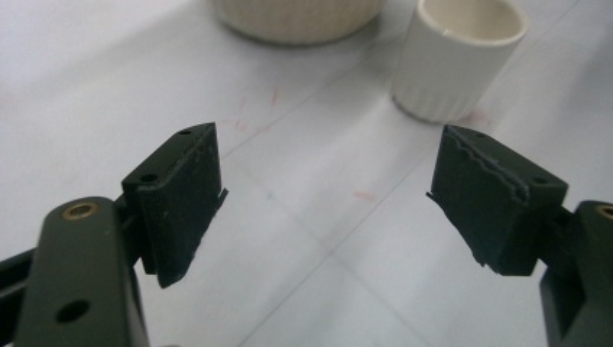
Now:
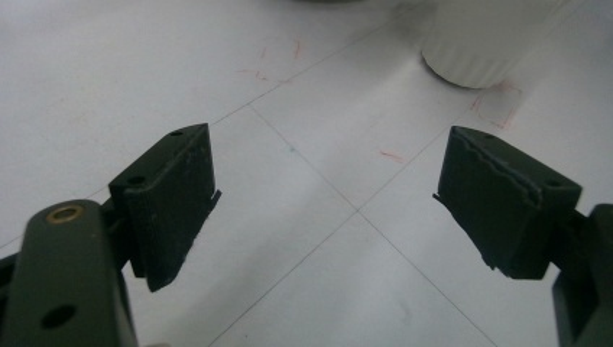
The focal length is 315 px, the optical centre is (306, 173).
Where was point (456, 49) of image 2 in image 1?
[420, 90]
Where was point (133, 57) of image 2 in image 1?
[123, 115]
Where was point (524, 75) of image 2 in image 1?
[492, 105]
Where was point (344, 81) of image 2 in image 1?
[319, 124]
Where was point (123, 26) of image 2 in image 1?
[114, 87]
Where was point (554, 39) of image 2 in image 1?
[521, 67]
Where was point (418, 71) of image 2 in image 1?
[389, 109]
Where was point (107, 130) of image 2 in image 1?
[99, 189]
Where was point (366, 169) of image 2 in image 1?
[340, 211]
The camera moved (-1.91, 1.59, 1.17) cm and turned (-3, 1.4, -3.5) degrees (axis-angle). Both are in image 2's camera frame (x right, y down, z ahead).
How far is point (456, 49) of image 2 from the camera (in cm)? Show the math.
In image 1: (420, 90)
Lens distortion: small
Corrected for the turn = (420, 90) rotated by (3, -1.4, 3.5) degrees = (418, 80)
Disparity in x = 418 - 456 = -38 px
Pixels from centre = 418 - 306 = 112 px
Depth = (focal length * move right - pixels from centre * move ahead) / disparity = (315 * (-1.91) - 112 * 1.17) / (-38) = (-601.65 - 131.04) / (-38) = -732.69 / (-38) = 19.3 cm
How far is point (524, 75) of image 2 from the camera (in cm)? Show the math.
In image 1: (492, 105)
Lens distortion: small
Corrected for the turn = (492, 105) rotated by (3, -1.4, 3.5) degrees = (488, 100)
Disparity in x = 488 - 524 = -36 px
Pixels from centre = 488 - 306 = 182 px
Depth = (focal length * move right - pixels from centre * move ahead) / disparity = (315 * (-1.91) - 182 * 1.17) / (-36) = (-601.65 - 212.94) / (-36) = -814.59 / (-36) = 22.6 cm
